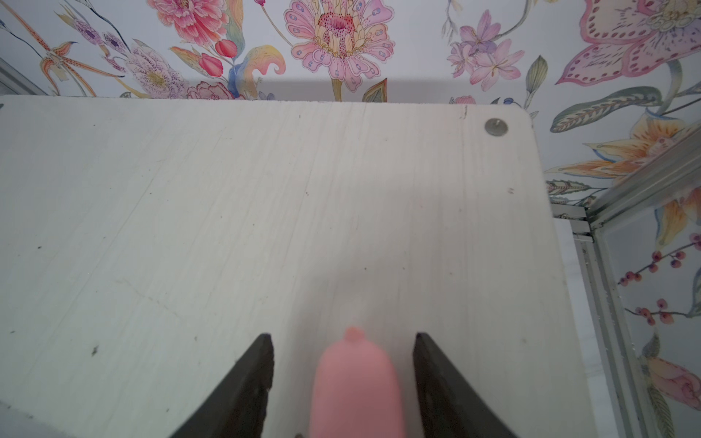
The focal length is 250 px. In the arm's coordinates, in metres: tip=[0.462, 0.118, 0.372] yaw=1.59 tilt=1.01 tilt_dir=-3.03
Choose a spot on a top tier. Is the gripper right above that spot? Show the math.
Top tier: pixel (265, 208)
Going straight down, the gripper lands at: (342, 348)
Offset right in the picture: about -0.045 m
Offset up in the picture: about 0.068 m
Picture right, in the arm's axes = (cos(yaw), sin(yaw)) = (cos(1.59), sin(1.59)) = (-0.019, 1.000)
Picture up, in the arm's axes = (-sin(yaw), cos(yaw)) = (-1.000, -0.019)
Move = offset right * picture right + offset up * picture up = -0.045 * (-0.019, 1.000) + 0.068 * (-1.000, -0.019) = (-0.067, -0.046) m
Goal = tip + move = (0.462, 0.118) + (-0.067, -0.046) = (0.395, 0.072) m
Length of the move = sqrt((-0.067)^2 + (-0.046)^2) = 0.081 m
Lined up (within 0.02 m)? 0.081 >= 0.02, so no
